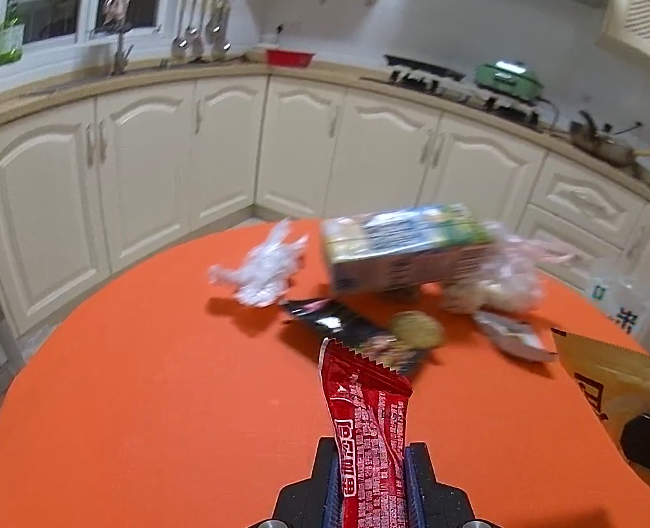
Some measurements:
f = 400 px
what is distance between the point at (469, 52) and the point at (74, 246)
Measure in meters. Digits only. 2.03
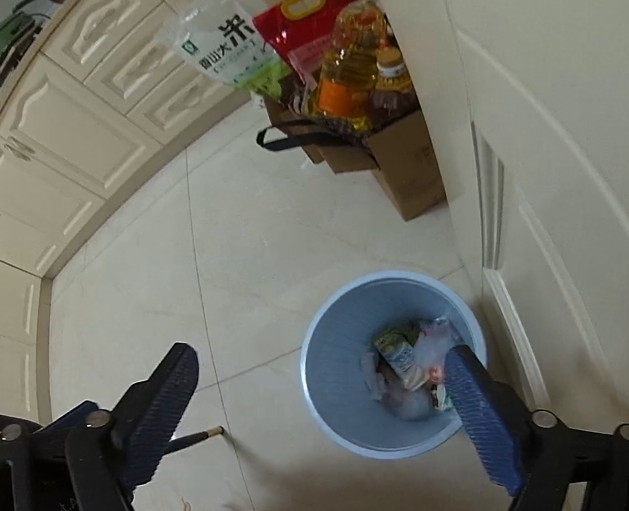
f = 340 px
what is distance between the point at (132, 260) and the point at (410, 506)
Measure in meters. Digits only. 1.26
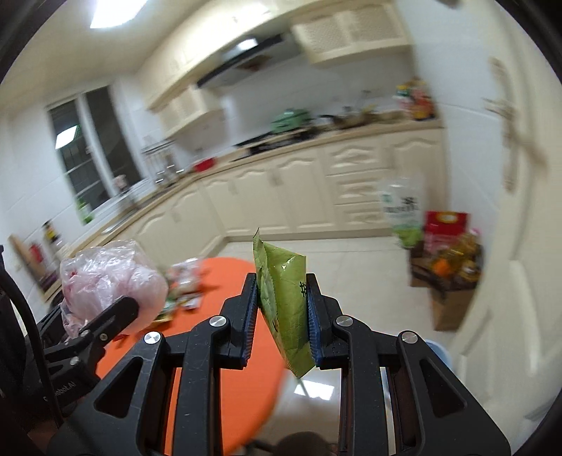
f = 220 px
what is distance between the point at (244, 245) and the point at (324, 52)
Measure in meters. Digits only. 1.84
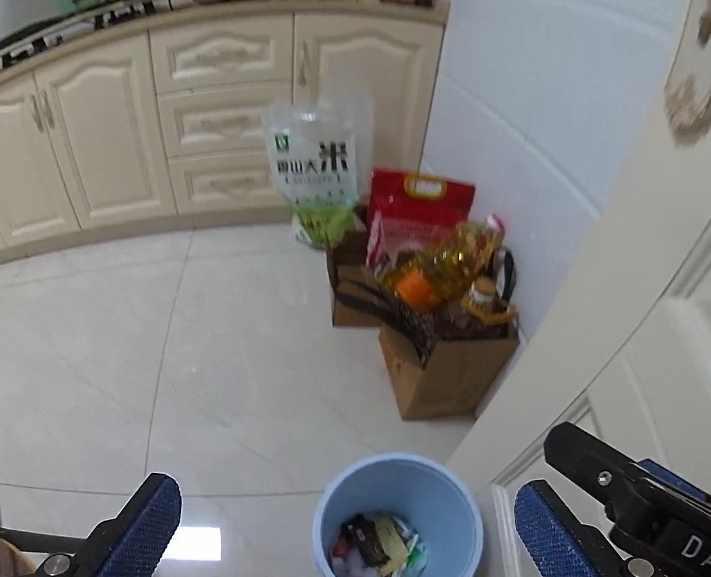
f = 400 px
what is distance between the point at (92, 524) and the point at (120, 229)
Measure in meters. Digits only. 1.04
